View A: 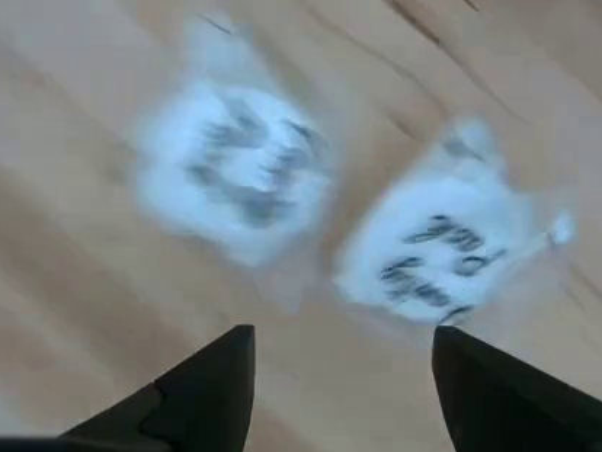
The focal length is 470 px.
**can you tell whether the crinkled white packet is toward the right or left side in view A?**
right

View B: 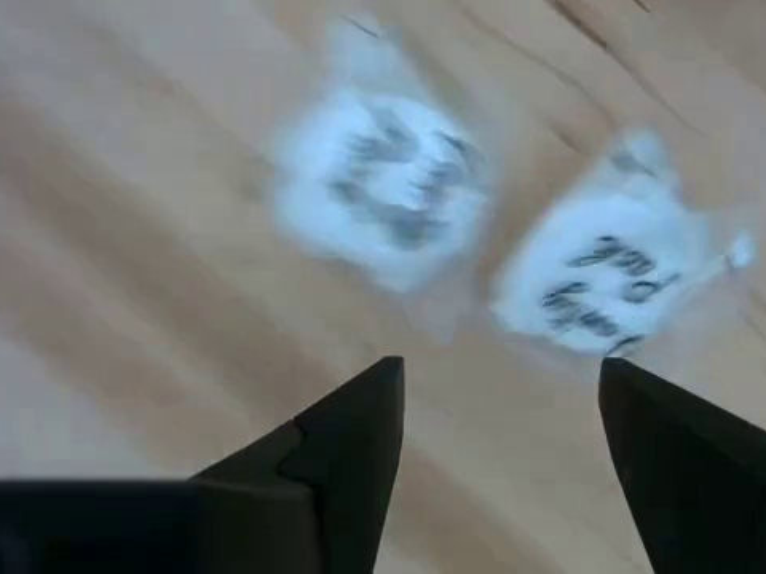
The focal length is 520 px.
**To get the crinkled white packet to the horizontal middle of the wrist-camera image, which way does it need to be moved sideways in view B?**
left

